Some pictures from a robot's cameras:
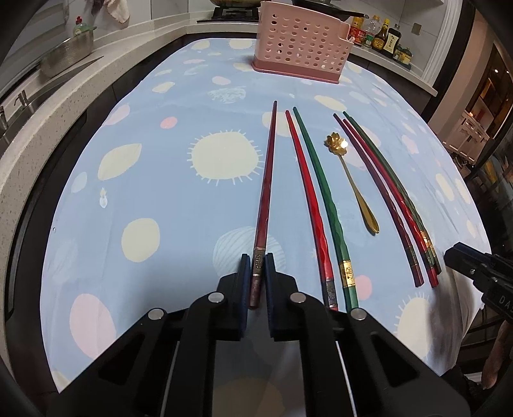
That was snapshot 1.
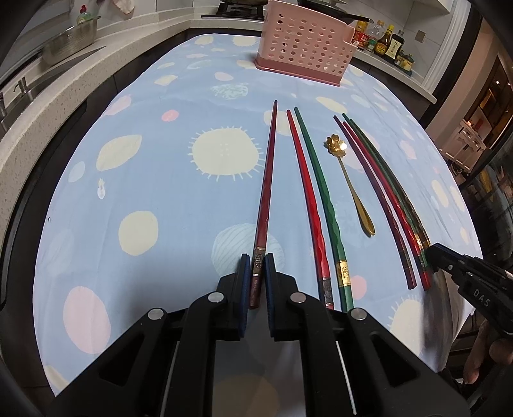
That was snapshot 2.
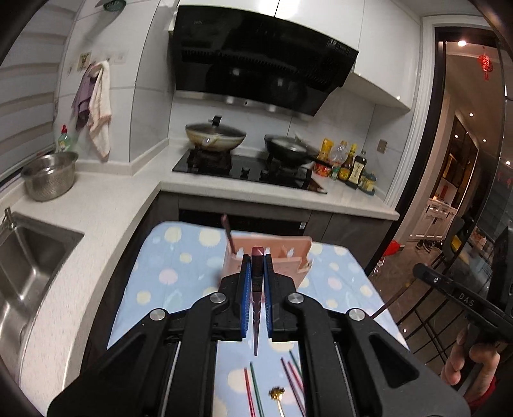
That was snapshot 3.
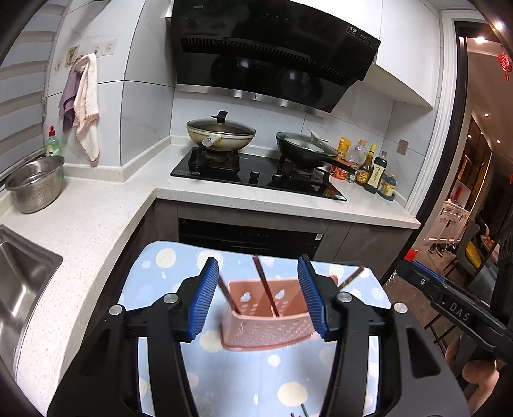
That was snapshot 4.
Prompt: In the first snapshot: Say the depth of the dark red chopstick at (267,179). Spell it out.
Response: Sixteen centimetres

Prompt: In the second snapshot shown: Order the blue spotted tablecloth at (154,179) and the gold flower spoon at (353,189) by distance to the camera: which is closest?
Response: The blue spotted tablecloth

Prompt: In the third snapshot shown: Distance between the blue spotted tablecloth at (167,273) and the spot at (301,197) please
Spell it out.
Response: Sixty-two centimetres

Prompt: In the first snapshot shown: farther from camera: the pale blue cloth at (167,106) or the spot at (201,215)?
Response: The pale blue cloth at (167,106)

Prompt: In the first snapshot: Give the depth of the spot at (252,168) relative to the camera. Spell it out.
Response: Seventeen centimetres

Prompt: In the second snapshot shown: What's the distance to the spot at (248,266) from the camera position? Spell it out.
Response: Eleven centimetres

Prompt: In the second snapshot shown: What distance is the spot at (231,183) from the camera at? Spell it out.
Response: Fifteen centimetres

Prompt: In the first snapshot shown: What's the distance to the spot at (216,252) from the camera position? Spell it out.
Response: Thirteen centimetres

